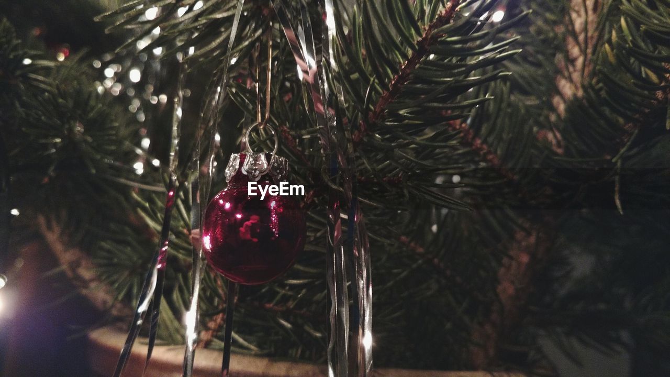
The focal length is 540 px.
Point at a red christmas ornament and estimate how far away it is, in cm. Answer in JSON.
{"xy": [253, 222], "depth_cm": 15.9}
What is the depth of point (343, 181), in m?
0.162
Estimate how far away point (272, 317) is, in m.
0.225
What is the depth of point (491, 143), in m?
0.226
